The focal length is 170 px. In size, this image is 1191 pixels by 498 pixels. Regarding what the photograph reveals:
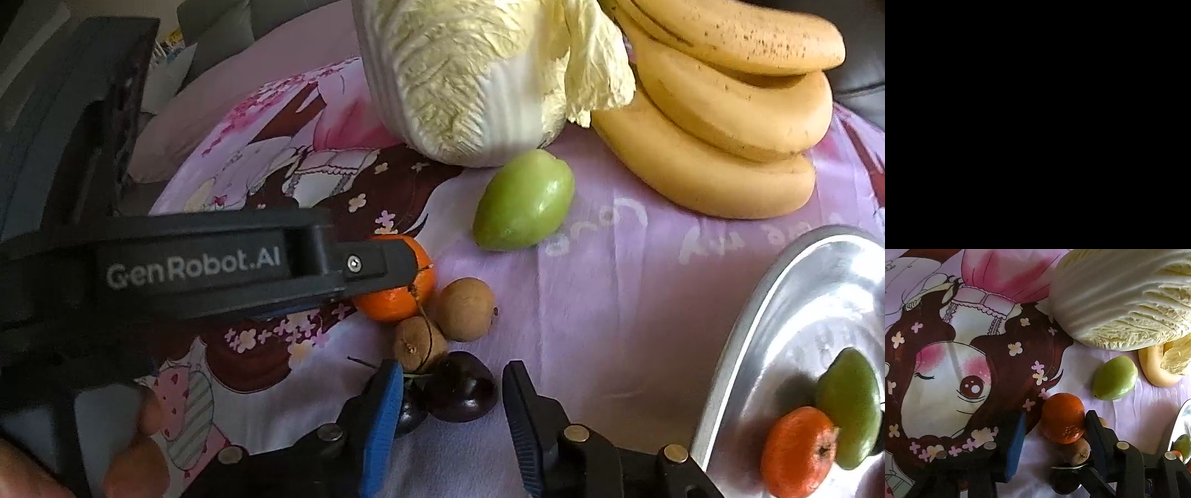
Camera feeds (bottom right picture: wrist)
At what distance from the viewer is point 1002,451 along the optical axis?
0.076 metres

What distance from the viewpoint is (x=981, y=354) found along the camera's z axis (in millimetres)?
132

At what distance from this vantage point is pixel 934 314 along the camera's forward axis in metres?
0.121

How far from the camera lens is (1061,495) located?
0.121 meters

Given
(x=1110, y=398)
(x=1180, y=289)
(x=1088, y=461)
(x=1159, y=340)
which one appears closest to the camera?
(x=1180, y=289)

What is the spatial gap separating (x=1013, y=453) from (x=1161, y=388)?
0.240m

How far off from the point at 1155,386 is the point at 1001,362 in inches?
8.37

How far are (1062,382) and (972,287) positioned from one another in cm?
13.2

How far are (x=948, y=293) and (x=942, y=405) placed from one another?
0.334ft

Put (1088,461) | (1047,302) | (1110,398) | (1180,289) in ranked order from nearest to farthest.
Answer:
(1180,289), (1088,461), (1110,398), (1047,302)

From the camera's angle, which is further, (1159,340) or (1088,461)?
(1088,461)

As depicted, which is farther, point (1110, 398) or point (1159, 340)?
point (1110, 398)

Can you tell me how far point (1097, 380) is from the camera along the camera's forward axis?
0.152m

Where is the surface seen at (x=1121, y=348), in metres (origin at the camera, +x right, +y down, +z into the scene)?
(0.075, -0.023, 0.133)

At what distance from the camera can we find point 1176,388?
0.223m

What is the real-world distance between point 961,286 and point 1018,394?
0.397ft

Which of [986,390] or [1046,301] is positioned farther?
[1046,301]

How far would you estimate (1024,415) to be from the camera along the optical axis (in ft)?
0.364

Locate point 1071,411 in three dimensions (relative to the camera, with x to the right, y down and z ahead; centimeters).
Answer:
(2.4, 2.8, 11.6)

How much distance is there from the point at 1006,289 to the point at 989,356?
7.8 centimetres

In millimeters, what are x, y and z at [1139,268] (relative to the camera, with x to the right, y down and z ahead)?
(56, -60, 67)

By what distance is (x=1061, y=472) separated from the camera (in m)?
0.120

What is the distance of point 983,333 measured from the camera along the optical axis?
136mm
